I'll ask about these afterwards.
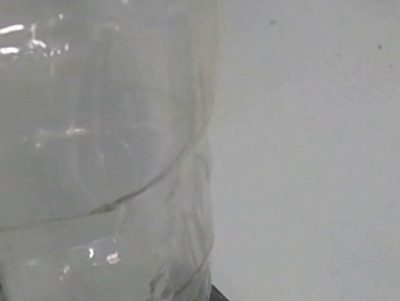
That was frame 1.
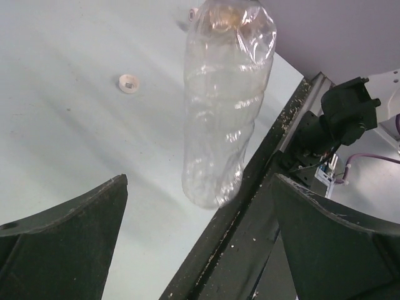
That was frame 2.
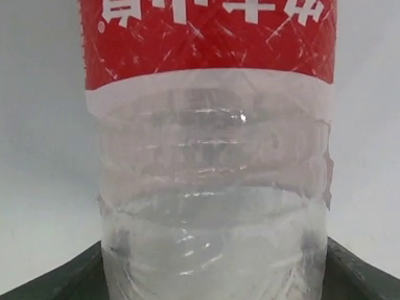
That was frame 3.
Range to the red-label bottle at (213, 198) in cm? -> In this image, the depth of the red-label bottle at (213, 198) is roughly 10.0 centimeters.
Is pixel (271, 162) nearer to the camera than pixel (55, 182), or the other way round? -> Of pixel (55, 182) and pixel (271, 162), nearest the camera position is pixel (271, 162).
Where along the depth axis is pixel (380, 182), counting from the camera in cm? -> Along the camera's viewing axis, pixel (380, 182) is 16.7 centimeters out.
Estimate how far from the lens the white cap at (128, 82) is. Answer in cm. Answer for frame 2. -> The z-distance from the camera to the white cap at (128, 82) is 39.4 centimeters.
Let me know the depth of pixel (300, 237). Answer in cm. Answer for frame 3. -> Pixel (300, 237) has a depth from the camera of 10.9 centimeters.
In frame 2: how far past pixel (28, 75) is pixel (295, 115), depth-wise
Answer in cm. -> From the camera, pixel (295, 115) is more distant than pixel (28, 75) by 22.8 centimeters.
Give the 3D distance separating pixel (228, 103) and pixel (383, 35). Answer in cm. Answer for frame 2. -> A string stretched from pixel (228, 103) to pixel (383, 35) would measure 61.5 centimeters.
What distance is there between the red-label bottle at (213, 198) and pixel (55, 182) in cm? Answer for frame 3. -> Straight-line distance, the red-label bottle at (213, 198) to pixel (55, 182): 8.0 centimeters.
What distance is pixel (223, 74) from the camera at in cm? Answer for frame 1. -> The distance from the camera to pixel (223, 74) is 25.6 centimeters.
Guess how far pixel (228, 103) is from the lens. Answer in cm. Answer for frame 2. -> The z-distance from the camera to pixel (228, 103) is 18.2 centimeters.
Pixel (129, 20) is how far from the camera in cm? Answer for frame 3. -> The scene depth at pixel (129, 20) is 9.4 centimeters.
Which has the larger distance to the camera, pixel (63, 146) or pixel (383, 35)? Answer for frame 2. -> Between pixel (63, 146) and pixel (383, 35), the object deeper in the scene is pixel (383, 35).
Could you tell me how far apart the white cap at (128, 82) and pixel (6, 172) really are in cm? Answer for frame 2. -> The white cap at (128, 82) and pixel (6, 172) sit about 20.9 centimeters from each other.
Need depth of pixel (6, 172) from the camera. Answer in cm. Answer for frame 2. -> Pixel (6, 172) lies at roughly 26.6 centimeters from the camera.
